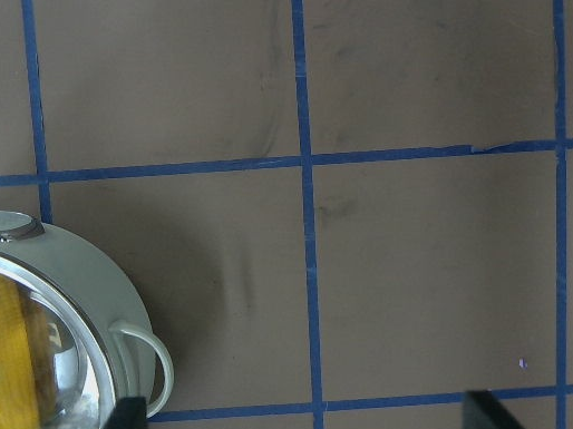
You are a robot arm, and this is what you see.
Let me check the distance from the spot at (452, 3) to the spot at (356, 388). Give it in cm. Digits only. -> 36.9
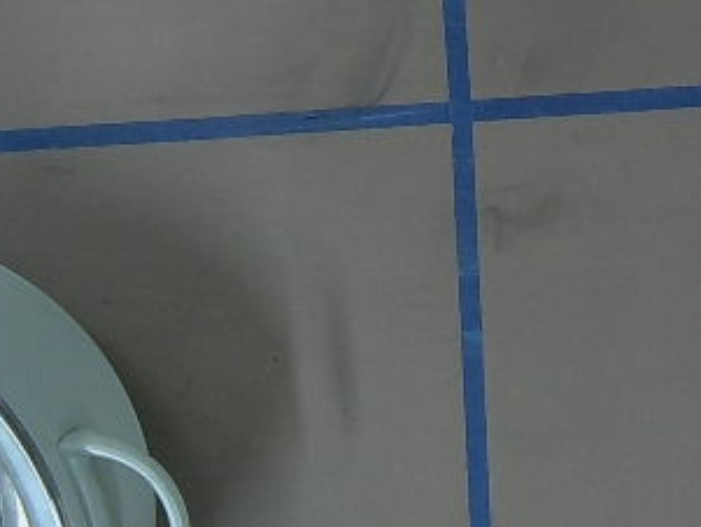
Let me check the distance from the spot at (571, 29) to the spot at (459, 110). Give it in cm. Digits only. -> 6.2
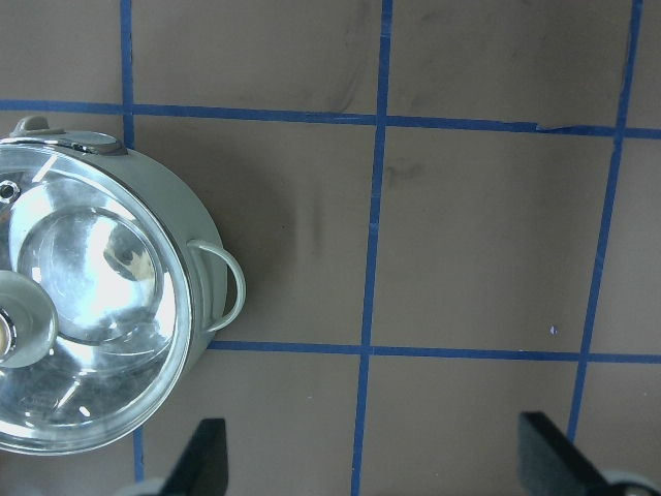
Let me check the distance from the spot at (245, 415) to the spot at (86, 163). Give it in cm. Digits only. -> 31.6
